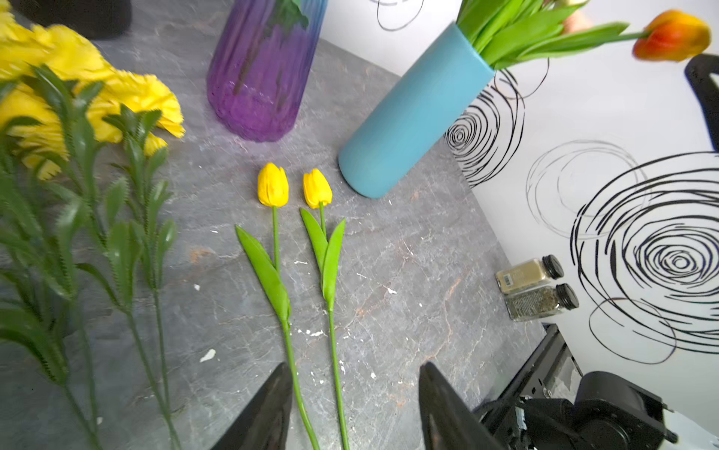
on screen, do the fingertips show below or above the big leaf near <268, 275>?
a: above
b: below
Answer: b
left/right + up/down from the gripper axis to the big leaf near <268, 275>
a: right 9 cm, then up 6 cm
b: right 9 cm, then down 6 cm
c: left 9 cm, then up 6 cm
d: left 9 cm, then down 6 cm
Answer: d
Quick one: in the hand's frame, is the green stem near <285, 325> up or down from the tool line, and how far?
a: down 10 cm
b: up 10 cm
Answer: a
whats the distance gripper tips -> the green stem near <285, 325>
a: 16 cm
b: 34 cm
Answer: a
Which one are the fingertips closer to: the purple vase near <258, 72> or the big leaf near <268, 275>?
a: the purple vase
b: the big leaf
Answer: b
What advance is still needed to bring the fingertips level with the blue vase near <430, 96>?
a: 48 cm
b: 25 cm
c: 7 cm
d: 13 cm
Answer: b
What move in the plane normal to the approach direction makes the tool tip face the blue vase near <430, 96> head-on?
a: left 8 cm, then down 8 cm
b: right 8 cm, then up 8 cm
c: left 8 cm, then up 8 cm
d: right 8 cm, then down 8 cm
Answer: b
